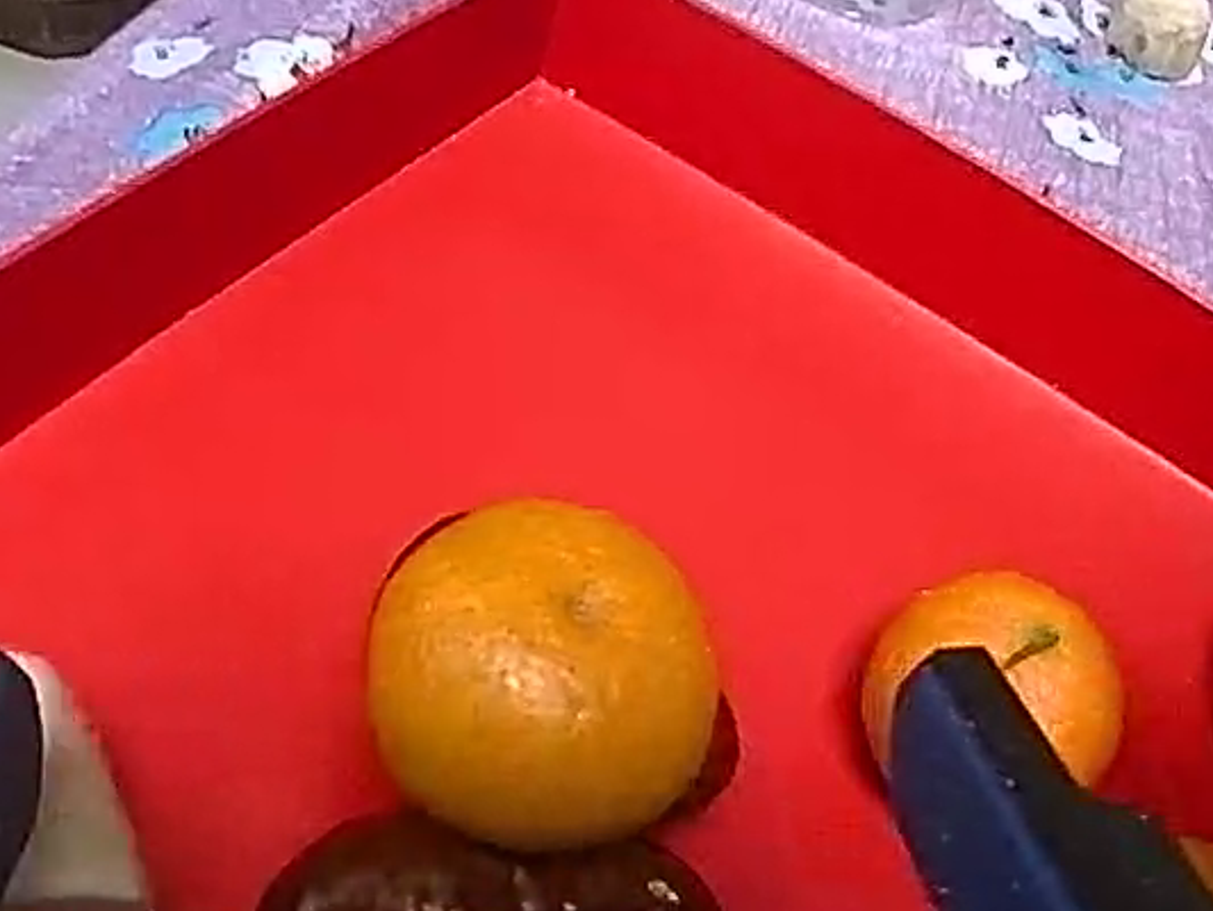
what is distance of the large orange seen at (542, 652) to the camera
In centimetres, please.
12.7 cm.
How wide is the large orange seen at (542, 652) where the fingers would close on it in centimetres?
3.4 cm.
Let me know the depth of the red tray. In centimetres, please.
25.3 cm.
